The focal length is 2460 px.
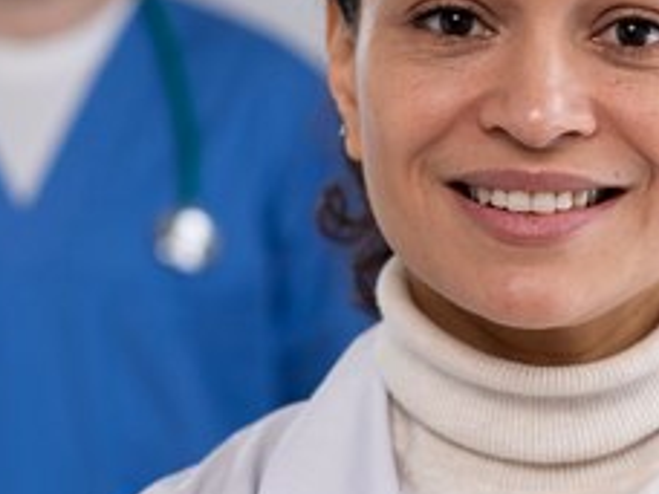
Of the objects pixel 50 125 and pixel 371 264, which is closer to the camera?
pixel 371 264

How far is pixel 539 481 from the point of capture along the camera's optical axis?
1.18m

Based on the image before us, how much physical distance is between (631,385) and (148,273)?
44.6 inches

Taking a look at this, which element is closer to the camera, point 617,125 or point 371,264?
point 617,125

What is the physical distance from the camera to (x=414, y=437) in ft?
3.97

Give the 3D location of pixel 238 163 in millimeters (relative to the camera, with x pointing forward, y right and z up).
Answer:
(2305, -84, 78)

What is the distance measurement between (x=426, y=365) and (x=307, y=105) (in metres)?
1.16

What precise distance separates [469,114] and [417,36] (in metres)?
0.05

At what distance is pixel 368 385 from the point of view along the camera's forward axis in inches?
48.4

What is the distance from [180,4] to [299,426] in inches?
49.0

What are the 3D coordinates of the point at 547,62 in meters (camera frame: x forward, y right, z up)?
(1.09, 0.10, 0.08)

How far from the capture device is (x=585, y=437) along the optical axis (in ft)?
3.83

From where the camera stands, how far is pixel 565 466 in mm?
1176

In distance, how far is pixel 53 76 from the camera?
2.37 m

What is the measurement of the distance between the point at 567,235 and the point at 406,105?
0.31 feet

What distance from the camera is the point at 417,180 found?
3.71 ft

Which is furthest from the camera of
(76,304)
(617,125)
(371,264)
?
(76,304)

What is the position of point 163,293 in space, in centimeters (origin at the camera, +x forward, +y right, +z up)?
(226, -15, -4)

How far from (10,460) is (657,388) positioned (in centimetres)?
118

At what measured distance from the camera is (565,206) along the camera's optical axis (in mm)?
1122

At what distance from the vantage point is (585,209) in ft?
3.70

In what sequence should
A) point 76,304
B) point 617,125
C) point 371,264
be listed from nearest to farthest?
point 617,125 < point 371,264 < point 76,304

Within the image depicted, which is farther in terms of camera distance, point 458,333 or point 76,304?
point 76,304
